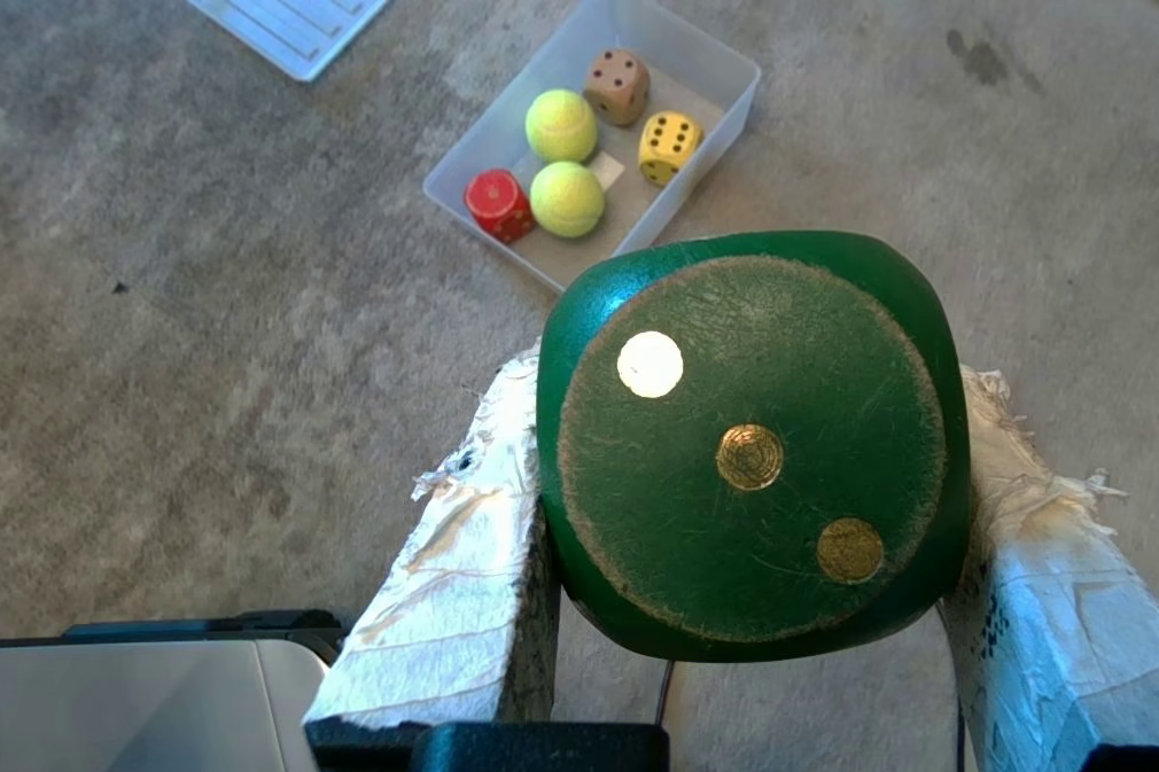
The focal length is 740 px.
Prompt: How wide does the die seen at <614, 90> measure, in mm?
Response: Approximately 57 millimetres.

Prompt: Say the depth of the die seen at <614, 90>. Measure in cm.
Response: Roughly 66.4 centimetres.

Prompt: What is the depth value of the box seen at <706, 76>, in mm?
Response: About 679 millimetres.

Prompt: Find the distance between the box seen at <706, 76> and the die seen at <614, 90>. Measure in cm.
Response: I'd say 8.8 centimetres.

